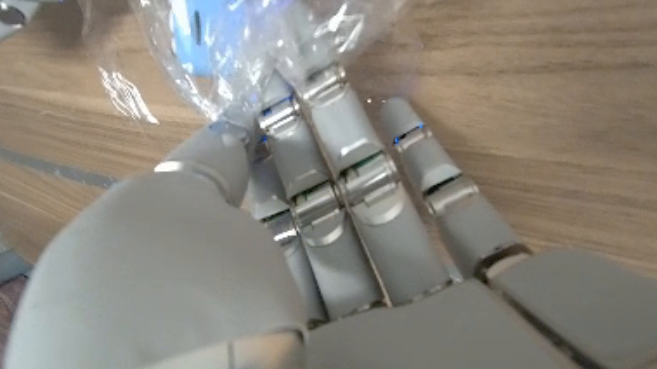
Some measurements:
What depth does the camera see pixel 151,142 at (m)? 0.315 meters.
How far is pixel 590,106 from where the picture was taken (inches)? 6.3 inches.
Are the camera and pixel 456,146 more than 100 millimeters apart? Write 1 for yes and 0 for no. 1
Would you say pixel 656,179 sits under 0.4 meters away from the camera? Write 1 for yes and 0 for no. 1
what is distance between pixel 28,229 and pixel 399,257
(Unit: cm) 74.0 centimeters.
